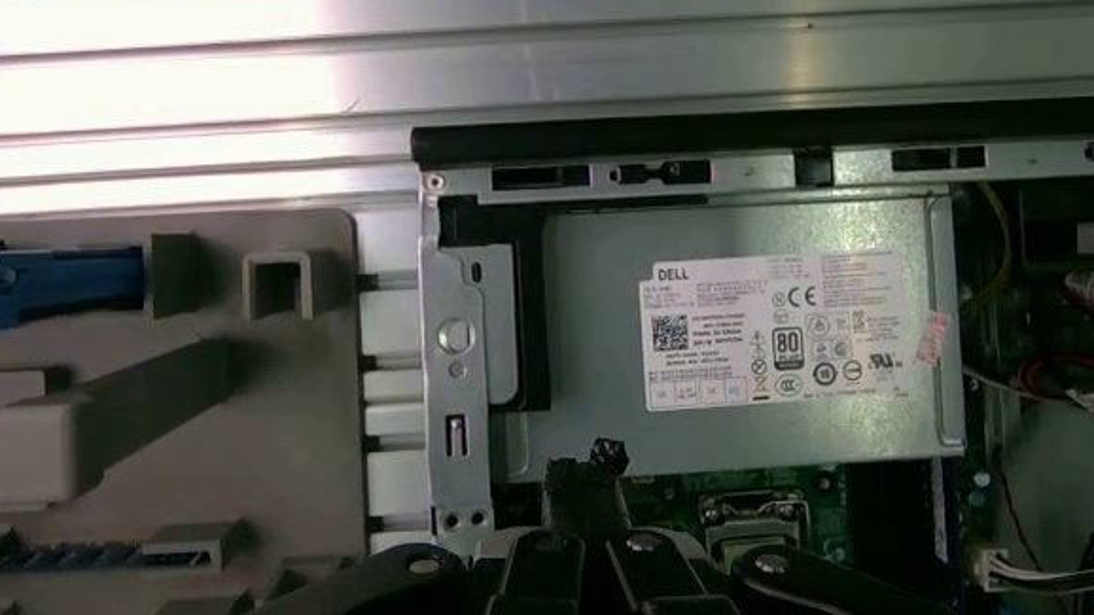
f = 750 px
Hey, how wide's the power supply, in millimetres? Roughly is fine. Digits only. 76
Measure the power supply for me, longest side. Report lengths in millimetres. Roughly is fine. Digits only. 111
How far into the scene is the power supply, counting from the camera, in millimetres? Roughly is fine. Digits only. 216
